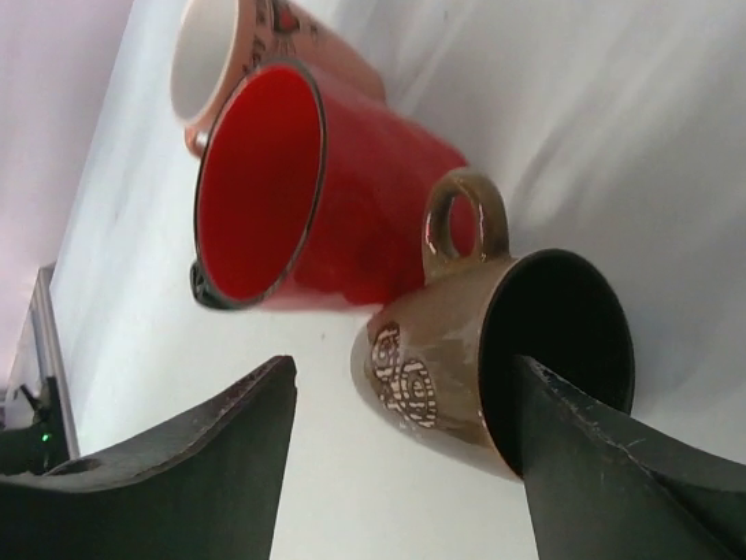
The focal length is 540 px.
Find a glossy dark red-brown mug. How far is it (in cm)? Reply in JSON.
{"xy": [288, 232], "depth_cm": 22.1}
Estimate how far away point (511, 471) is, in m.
0.13
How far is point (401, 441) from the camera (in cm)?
24.2
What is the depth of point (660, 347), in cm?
16.6
